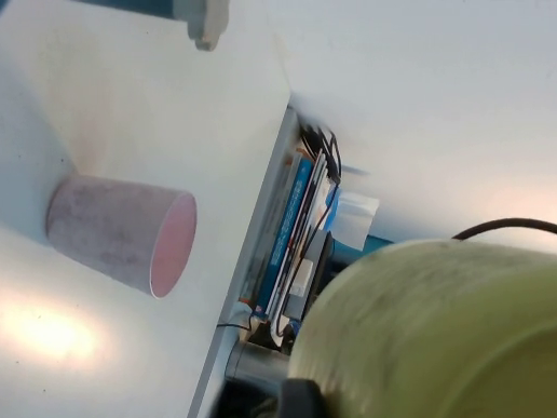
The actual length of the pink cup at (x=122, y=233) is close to 10.8 centimeters.
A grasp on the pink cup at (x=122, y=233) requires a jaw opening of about 6.7 centimeters.
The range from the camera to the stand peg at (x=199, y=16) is 24.9 centimeters.
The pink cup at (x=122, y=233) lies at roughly 42.6 centimeters from the camera.
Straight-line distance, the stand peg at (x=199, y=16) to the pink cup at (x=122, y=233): 20.2 centimeters.
